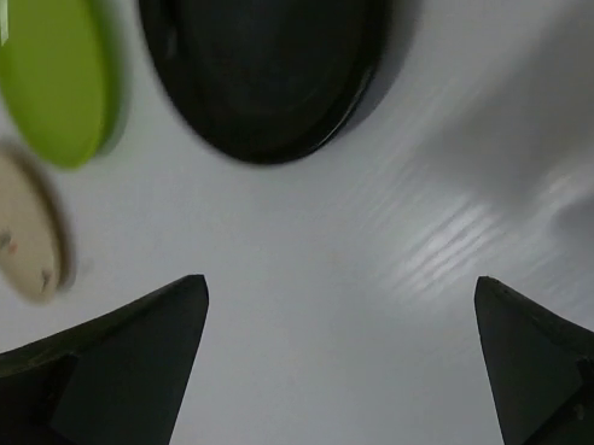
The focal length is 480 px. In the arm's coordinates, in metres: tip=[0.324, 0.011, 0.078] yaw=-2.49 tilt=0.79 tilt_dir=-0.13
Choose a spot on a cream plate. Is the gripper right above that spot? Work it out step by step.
Cream plate: pixel (17, 224)
Going straight down, the gripper lands at: (440, 227)
Error right in the image ≈ -0.431 m
Error up in the image ≈ -0.082 m
Image right, in the arm's axes = (cos(yaw), sin(yaw)) = (cos(-2.49), sin(-2.49)) = (-0.795, -0.606)
Image up, in the arm's axes = (-sin(yaw), cos(yaw)) = (0.606, -0.795)
Move = error right × image right + error up × image up = -0.431 × (-0.795, -0.606) + (-0.082) × (0.606, -0.795) = (0.293, 0.326) m
New position = tip + move = (0.324, 0.011) + (0.293, 0.326) = (0.617, 0.337) m
Distance to move = √(0.293² + 0.326²) = 0.438 m
Lined up (within 0.02 m)? 0.438 ≥ 0.02, so no
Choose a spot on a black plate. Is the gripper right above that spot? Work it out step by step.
Black plate: pixel (265, 31)
Going straight down, the gripper lands at: (440, 227)
Error right in the image ≈ -0.089 m
Error up in the image ≈ 0.080 m
Image right, in the arm's axes = (cos(yaw), sin(yaw)) = (cos(-2.49), sin(-2.49)) = (-0.795, -0.606)
Image up, in the arm's axes = (-sin(yaw), cos(yaw)) = (0.606, -0.795)
Move = error right × image right + error up × image up = -0.089 × (-0.795, -0.606) + 0.080 × (0.606, -0.795) = (0.119, -0.010) m
New position = tip + move = (0.324, 0.011) + (0.119, -0.010) = (0.443, 0.001) m
Distance to move = √(0.119² + (-0.010)²) = 0.119 m
Lined up (within 0.02 m)? 0.119 ≥ 0.02, so no
